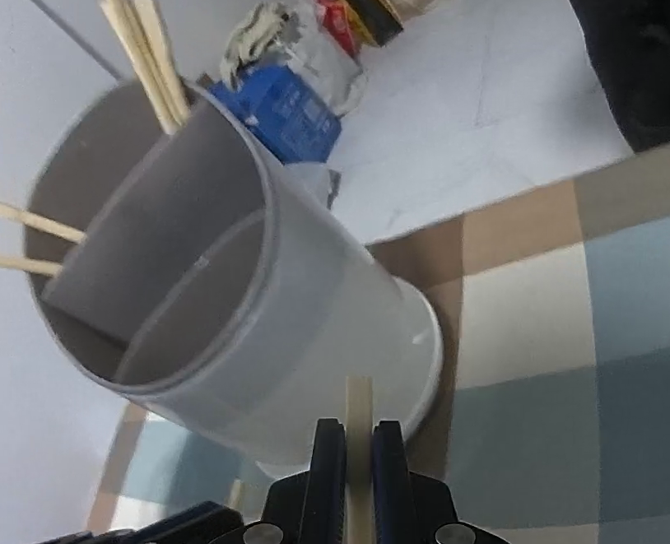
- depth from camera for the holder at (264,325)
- 0.154 meters
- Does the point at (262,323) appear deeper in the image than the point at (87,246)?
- No
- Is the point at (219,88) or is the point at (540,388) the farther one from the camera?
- The point at (219,88)
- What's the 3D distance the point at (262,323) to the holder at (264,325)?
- 0.001 meters
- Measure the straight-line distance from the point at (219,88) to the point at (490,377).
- 1.177 meters
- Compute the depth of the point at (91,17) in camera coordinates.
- 1.168 meters
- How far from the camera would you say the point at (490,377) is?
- 0.201 meters
